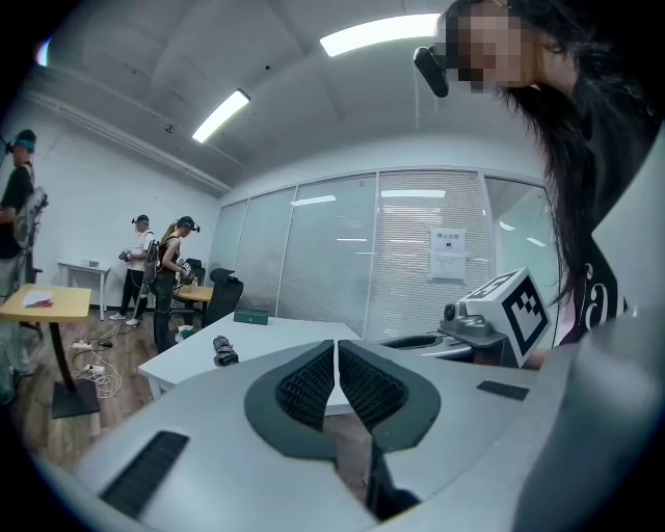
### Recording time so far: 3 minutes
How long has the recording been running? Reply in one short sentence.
The recording has been running for 3 minutes.

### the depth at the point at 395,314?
About 127 centimeters

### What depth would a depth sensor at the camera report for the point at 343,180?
About 169 centimeters

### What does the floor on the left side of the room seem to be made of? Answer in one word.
Wood

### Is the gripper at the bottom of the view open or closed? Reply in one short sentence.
The gripper looks closed, with its tips nearly touching.

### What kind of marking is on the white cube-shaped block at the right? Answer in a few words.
Black-and-white square code pattern

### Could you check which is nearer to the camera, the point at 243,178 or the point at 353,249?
The point at 353,249

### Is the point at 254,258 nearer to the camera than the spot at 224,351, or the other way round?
The spot at 224,351

